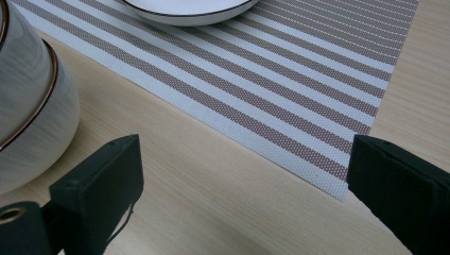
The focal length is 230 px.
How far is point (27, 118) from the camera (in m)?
0.123
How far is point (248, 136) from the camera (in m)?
0.186
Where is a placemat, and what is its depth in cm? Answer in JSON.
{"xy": [277, 73], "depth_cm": 21.9}
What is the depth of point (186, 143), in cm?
18.4
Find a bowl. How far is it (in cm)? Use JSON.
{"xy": [36, 146], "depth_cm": 13.7}
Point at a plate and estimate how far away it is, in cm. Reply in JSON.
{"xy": [183, 17], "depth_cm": 21.3}
